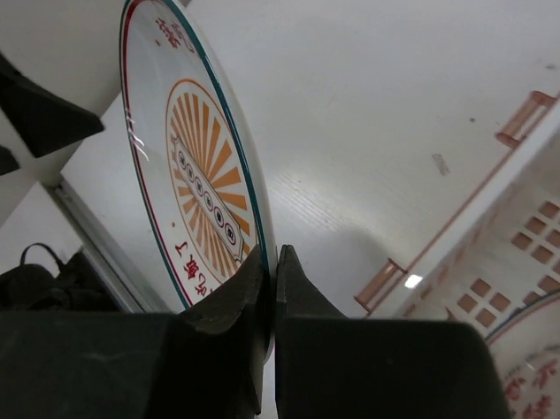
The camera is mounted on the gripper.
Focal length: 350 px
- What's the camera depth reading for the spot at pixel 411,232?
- 16.1in
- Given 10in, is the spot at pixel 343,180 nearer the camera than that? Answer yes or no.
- no
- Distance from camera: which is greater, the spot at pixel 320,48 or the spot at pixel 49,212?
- the spot at pixel 49,212
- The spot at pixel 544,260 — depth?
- 13.6in
